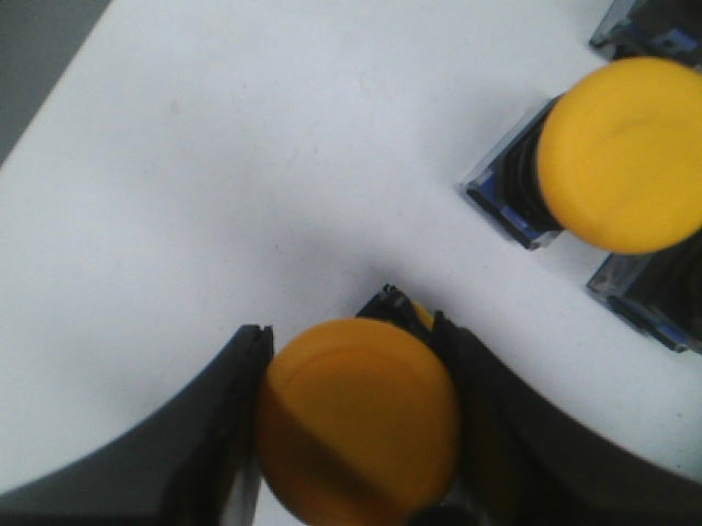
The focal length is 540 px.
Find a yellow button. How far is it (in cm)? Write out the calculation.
Location: (620, 143)
Opposite edges: (619, 60), (619, 251)
Apparent span = 251 - 60 = 191 px
Actual span ~ 3.6 cm
Depth = focal length * actual span / apparent span = 540 * 3.6 / 191 = 10.2 cm
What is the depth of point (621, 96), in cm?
10.1
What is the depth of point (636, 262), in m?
0.160
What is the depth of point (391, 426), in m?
0.087
